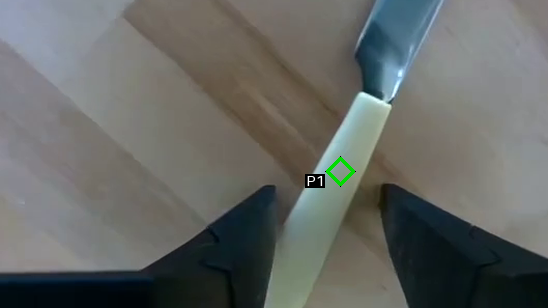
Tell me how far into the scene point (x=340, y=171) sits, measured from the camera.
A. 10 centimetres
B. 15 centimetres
A. 10 centimetres
